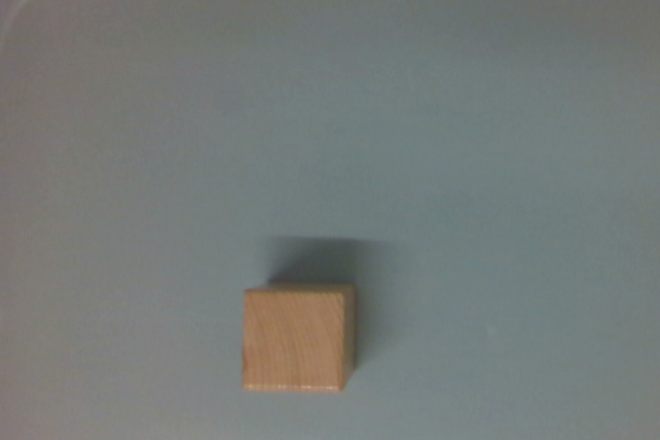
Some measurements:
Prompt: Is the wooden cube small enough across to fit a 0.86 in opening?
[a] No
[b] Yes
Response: a

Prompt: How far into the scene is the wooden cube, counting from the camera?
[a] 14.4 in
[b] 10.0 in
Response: a

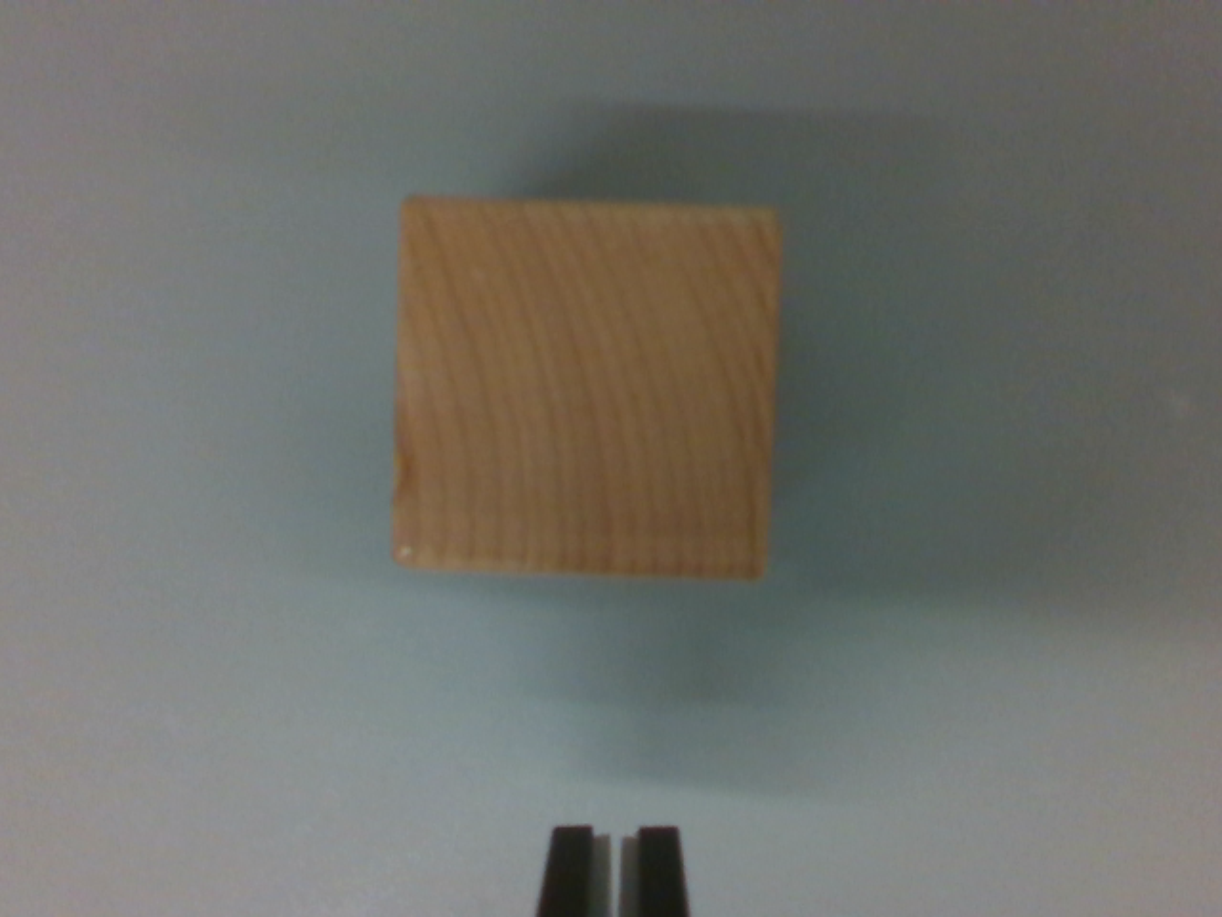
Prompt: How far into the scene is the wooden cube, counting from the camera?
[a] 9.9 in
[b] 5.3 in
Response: b

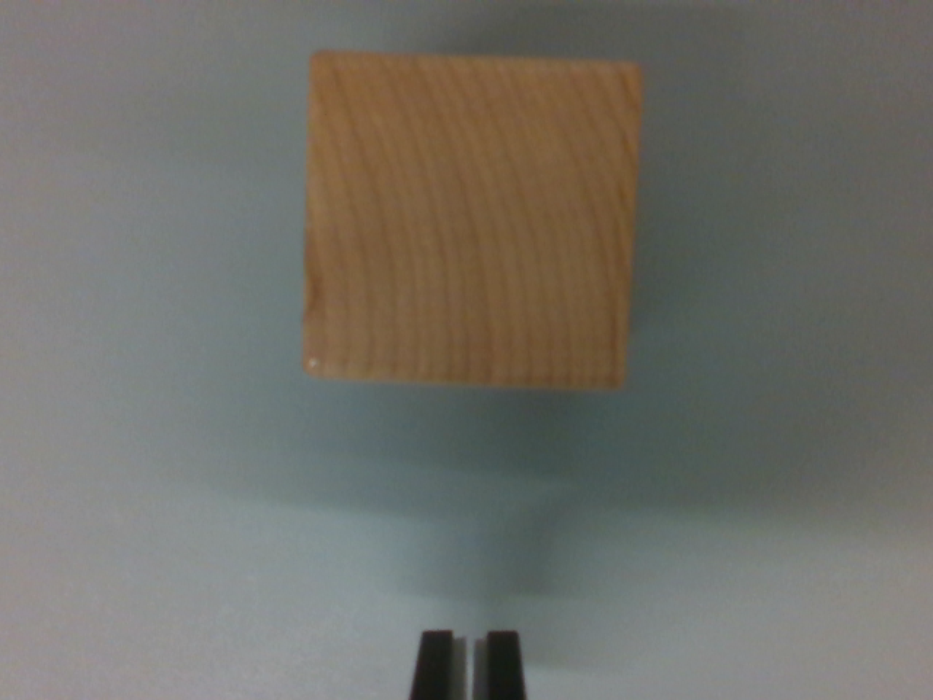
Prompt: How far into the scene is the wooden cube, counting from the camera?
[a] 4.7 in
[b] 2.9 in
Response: a

